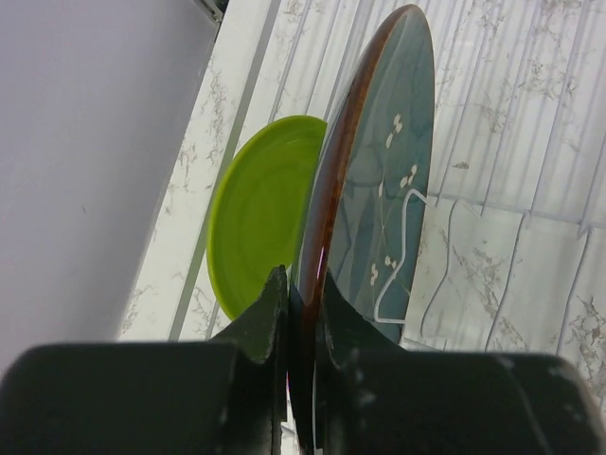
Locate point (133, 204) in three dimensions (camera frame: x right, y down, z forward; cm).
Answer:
(-20.8, -2.9, 43.7)

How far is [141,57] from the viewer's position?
15.73 inches

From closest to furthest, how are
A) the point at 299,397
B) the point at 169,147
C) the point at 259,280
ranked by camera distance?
1. the point at 299,397
2. the point at 259,280
3. the point at 169,147

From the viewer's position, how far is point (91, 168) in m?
0.383

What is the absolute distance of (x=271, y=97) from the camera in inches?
14.70

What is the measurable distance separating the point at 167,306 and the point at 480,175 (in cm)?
32.2

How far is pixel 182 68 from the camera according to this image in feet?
1.473

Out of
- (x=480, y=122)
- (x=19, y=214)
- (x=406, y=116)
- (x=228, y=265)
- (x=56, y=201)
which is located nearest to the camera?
(x=406, y=116)

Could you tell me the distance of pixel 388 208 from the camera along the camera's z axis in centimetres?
21.3

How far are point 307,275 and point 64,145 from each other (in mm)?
360

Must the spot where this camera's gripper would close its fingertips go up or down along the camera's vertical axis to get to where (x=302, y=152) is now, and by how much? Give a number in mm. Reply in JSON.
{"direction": "up", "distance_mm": 68}

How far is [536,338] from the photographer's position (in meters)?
0.256

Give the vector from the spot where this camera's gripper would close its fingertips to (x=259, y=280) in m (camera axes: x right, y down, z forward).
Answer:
(-0.030, 0.014, 0.089)

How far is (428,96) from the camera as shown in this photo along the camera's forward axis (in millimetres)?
207

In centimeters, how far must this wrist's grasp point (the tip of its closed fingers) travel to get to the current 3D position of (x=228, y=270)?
7.8

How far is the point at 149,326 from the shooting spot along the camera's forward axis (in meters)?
0.391

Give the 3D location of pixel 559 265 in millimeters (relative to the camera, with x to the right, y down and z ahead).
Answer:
(176, 26, 257)

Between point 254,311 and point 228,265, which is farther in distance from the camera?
point 228,265

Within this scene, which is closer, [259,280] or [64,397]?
[64,397]

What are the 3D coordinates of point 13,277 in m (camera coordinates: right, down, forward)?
(-0.278, 0.045, 0.345)

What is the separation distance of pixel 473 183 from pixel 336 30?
0.649 ft

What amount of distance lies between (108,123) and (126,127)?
21 mm

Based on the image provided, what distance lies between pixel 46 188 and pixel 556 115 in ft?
1.453

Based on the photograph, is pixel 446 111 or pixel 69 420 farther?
pixel 446 111

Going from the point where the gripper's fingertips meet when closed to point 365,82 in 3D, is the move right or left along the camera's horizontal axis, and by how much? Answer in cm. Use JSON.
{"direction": "right", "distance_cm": 1.8}

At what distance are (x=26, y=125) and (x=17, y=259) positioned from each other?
12.4 centimetres

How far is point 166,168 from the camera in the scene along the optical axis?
1.521ft
